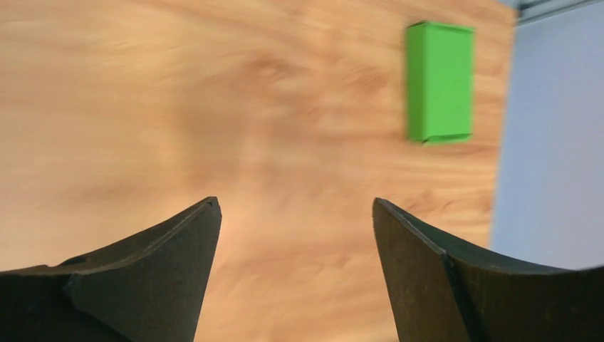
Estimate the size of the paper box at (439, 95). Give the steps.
Real size ≈ 13.4 cm
Endpoints: (439, 23), (439, 143)
Apparent size = 143 - 23 = 120 px
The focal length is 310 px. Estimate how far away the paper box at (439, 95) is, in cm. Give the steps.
Depth = focal length · real size / apparent size = 310 · 13.4 / 120 = 34.6 cm
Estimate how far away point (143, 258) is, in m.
0.076
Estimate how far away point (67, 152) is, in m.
0.206
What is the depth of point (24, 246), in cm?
20.0
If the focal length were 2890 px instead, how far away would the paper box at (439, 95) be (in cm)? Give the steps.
Depth = focal length · real size / apparent size = 2890 · 13.4 / 120 = 322.7 cm
